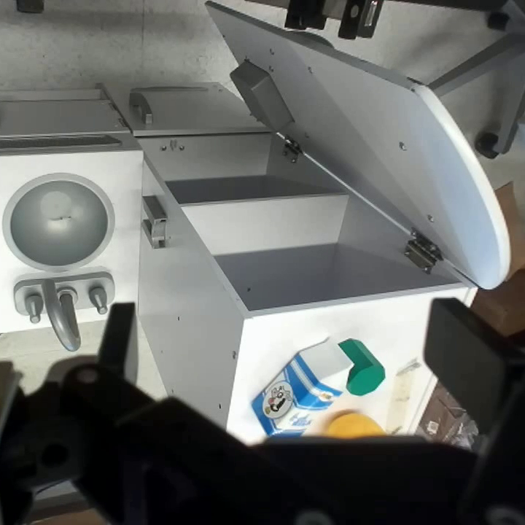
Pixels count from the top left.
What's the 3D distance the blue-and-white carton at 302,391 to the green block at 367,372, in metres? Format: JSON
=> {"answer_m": 0.067}
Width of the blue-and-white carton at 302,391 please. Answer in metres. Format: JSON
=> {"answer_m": 0.052}
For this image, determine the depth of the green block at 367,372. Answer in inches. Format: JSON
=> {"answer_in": 20.1}
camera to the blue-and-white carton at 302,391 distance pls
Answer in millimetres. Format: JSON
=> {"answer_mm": 498}
